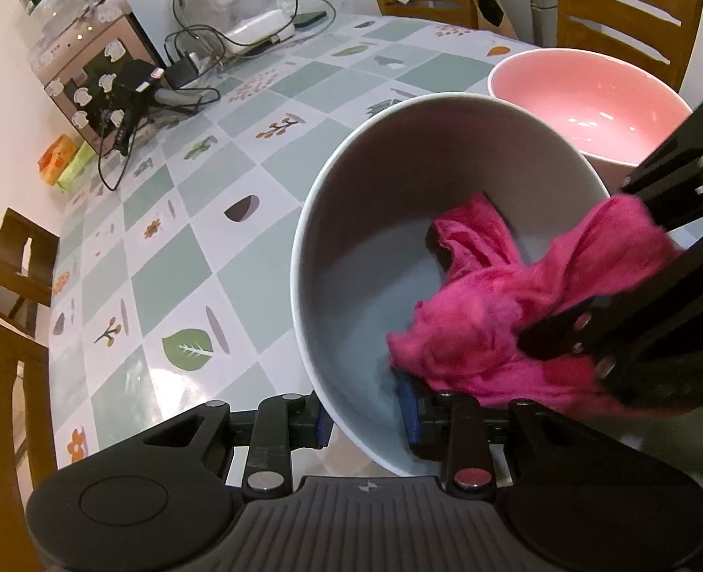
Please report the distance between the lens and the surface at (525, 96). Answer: It's roughly 0.226 m from the lens.
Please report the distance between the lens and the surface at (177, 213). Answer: It's roughly 0.381 m from the lens.
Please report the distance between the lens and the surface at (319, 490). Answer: It's roughly 0.057 m from the lens.
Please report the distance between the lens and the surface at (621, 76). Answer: It's roughly 0.185 m from the lens.
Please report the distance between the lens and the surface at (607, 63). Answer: It's roughly 0.188 m from the lens.
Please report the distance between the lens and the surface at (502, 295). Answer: It's roughly 0.132 m from the lens.
